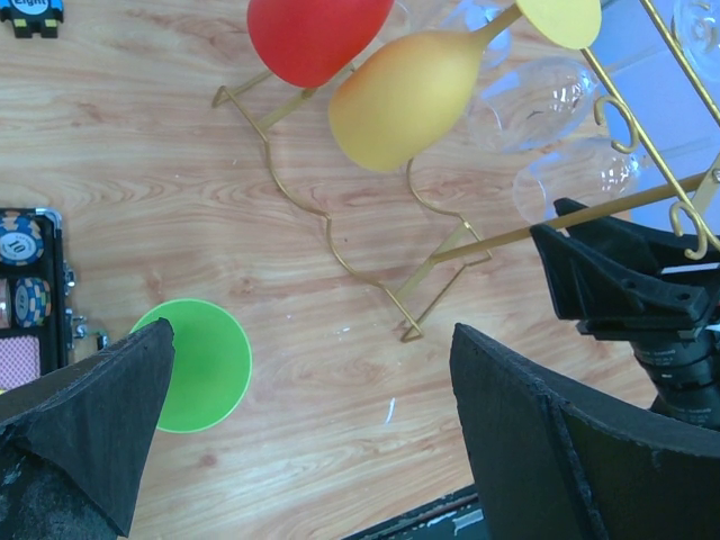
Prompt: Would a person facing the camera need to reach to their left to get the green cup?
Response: No

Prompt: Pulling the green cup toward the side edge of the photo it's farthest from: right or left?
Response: Right

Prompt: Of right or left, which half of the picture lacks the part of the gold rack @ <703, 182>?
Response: Left

